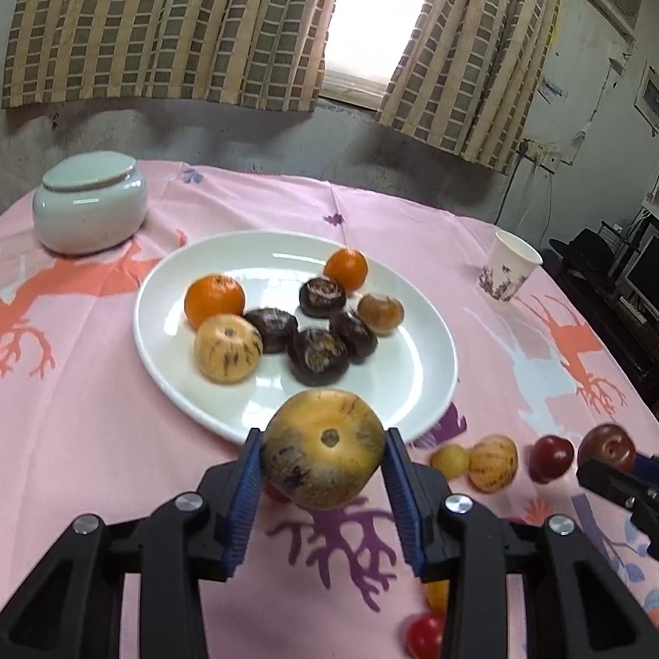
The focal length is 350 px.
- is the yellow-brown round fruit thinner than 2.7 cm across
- no
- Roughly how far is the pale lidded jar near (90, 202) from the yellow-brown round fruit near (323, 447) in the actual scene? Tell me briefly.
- 32.4 cm or so.
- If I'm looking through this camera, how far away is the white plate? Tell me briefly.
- 27.6 cm from the camera.
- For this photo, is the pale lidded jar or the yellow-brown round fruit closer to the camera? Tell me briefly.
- The yellow-brown round fruit is closest.
